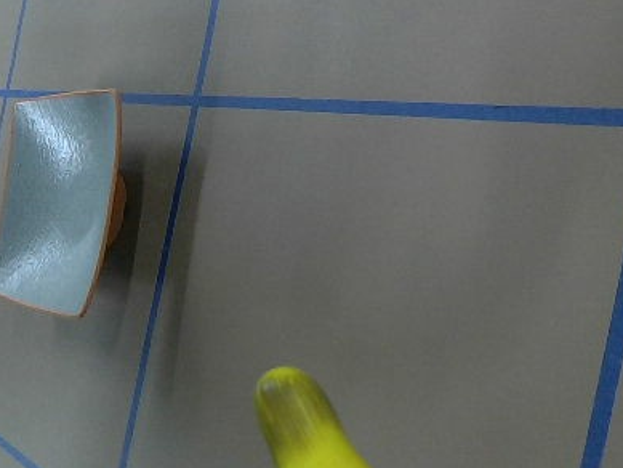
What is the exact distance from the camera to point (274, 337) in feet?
1.861

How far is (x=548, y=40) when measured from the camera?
44.4 cm

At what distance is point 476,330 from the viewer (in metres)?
0.454

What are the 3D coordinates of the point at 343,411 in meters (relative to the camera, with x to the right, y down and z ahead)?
(0.022, 0.122, 0.514)

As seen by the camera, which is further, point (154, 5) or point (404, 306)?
point (154, 5)

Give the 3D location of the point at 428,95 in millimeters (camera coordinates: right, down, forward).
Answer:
(78, -93, 497)

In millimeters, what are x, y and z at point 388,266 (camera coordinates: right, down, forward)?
(52, 22, 504)

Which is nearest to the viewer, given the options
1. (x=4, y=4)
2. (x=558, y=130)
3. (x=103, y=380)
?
(x=558, y=130)

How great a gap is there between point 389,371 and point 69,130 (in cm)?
40.5

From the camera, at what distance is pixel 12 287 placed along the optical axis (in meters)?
0.738

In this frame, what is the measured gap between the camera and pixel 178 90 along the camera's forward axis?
2.257ft

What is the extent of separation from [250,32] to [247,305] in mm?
233

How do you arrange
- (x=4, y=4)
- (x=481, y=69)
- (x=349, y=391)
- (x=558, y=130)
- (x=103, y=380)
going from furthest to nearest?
1. (x=4, y=4)
2. (x=103, y=380)
3. (x=349, y=391)
4. (x=481, y=69)
5. (x=558, y=130)

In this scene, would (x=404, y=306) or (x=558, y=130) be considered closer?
(x=558, y=130)

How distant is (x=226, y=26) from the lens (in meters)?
0.652

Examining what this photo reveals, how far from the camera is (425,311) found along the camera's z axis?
480 millimetres

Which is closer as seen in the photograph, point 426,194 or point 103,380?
point 426,194

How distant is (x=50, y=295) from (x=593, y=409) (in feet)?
1.591

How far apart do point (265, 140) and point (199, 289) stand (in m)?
0.141

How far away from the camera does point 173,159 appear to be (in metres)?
0.680

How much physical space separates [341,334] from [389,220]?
0.287ft

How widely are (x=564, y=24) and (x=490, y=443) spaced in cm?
24.9

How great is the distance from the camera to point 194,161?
0.660 meters
